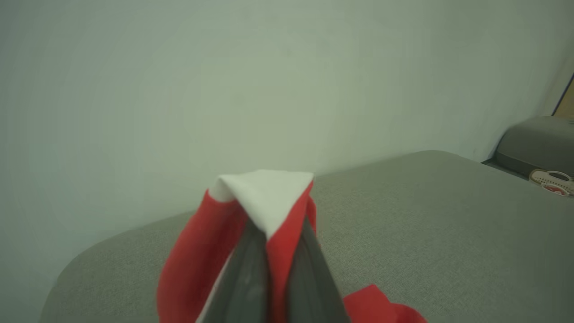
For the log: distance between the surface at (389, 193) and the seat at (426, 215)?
3.2 inches.
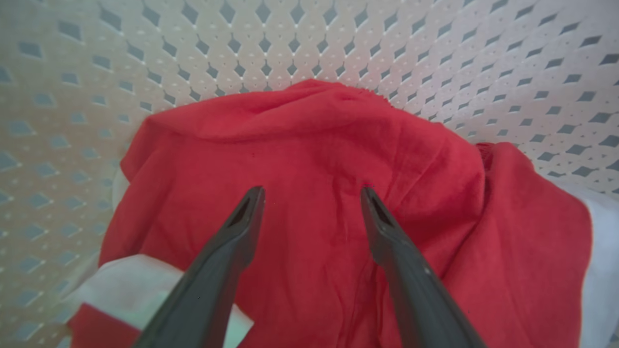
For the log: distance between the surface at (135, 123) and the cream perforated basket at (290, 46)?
3.7 inches.
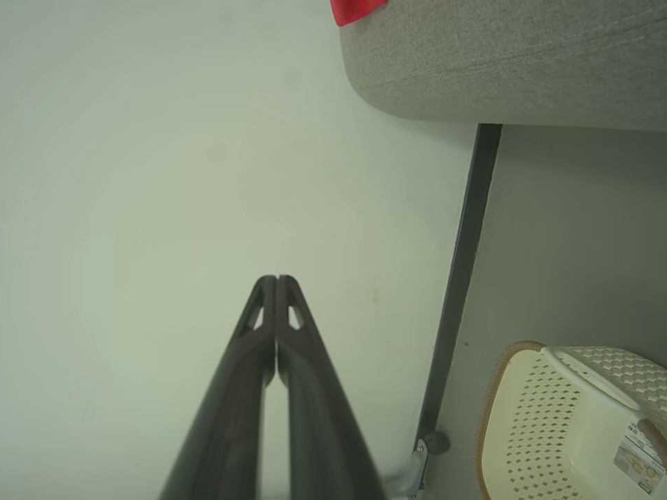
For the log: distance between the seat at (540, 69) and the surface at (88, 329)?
29.7 inches.
